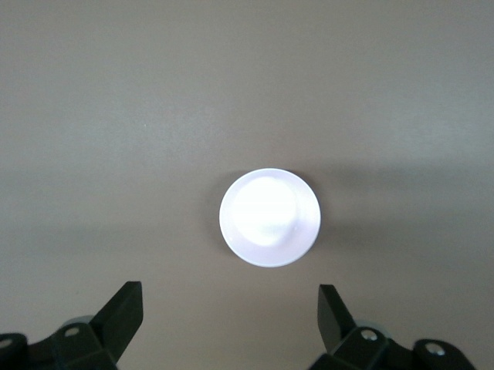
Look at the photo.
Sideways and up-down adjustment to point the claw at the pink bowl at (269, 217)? 0.036m right and 0.004m up to line up with the pink bowl.
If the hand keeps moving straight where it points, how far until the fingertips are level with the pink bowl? Something like 0.228m.
